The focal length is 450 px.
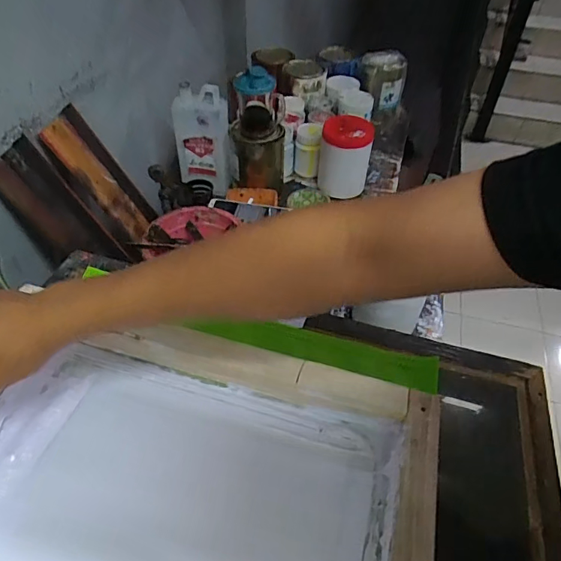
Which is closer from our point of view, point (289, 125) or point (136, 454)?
point (136, 454)

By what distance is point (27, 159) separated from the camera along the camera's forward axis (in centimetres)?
60.2

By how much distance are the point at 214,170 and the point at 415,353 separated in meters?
0.576

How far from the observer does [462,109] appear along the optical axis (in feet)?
7.502

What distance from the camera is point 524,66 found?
218.4cm

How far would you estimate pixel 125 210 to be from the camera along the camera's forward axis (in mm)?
723

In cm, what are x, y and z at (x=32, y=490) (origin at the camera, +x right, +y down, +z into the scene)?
(-21.5, 18.2, 39.1)

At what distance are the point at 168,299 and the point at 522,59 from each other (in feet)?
7.939

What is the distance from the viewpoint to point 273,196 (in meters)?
0.881

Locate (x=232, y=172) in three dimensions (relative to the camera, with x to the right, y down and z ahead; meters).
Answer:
(-0.094, -0.212, 0.890)

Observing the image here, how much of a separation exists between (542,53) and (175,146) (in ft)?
7.074

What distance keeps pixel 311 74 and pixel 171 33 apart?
1.067ft

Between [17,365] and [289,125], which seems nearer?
[17,365]

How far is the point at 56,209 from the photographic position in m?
0.620

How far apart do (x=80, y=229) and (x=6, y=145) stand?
0.139 meters

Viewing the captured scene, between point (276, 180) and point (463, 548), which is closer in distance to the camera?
point (463, 548)

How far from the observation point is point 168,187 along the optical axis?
0.734 meters

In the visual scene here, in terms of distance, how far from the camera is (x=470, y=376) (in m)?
0.504

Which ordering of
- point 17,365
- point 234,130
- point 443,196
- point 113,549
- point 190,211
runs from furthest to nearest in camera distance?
point 234,130
point 190,211
point 113,549
point 17,365
point 443,196

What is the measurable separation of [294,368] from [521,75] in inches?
92.14

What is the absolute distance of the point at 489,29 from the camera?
2.055 meters

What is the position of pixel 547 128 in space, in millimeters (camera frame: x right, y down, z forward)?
(1294, -736, 2185)

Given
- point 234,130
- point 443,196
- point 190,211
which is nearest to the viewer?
point 443,196
